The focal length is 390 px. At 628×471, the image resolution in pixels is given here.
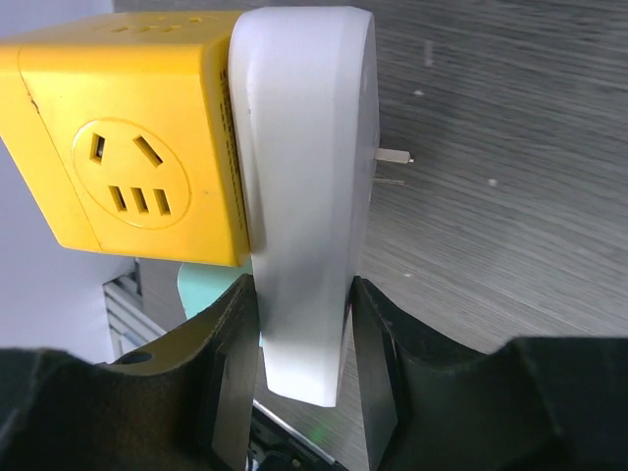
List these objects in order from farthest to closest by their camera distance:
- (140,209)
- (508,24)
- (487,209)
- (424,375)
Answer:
(487,209) > (508,24) > (140,209) > (424,375)

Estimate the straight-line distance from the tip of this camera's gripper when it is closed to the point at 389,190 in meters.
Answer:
0.090

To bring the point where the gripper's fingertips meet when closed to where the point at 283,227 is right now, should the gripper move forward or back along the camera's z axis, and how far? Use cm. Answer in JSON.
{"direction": "back", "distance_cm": 3.9}

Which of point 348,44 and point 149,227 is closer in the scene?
point 348,44

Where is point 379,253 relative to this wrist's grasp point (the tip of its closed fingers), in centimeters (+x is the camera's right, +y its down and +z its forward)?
(4.2, -0.9, 8.5)

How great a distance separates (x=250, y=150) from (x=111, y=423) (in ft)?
0.230

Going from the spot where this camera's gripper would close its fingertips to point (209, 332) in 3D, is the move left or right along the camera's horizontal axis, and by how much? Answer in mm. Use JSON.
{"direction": "left", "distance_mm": 21}

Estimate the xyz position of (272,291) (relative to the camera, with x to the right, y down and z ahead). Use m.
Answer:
(-0.014, 0.018, 0.127)

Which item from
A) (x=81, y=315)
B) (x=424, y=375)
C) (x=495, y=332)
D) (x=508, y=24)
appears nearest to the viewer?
(x=424, y=375)

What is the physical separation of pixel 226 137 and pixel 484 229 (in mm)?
147

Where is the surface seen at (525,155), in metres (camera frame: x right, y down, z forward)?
(0.094, -0.037, 0.170)

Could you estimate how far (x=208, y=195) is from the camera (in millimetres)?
99

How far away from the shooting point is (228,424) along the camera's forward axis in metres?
0.087

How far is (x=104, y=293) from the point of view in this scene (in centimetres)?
49.3

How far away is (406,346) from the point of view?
79 mm

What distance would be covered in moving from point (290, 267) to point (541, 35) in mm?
136

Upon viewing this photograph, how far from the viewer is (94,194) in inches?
4.06

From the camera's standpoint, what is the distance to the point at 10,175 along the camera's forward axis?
342 mm

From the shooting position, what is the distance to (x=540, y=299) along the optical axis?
0.191 meters

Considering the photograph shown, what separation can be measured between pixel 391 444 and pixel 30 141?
11.1 centimetres

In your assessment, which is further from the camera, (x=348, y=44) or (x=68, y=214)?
(x=68, y=214)

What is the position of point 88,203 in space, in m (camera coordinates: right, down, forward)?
(-0.062, -0.009, 0.105)

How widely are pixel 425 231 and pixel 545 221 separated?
0.058 m

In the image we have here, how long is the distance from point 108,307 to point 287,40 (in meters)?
0.515

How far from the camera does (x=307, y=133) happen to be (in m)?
0.093

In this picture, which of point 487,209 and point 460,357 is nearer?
point 460,357

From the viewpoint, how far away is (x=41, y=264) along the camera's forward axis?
0.406m
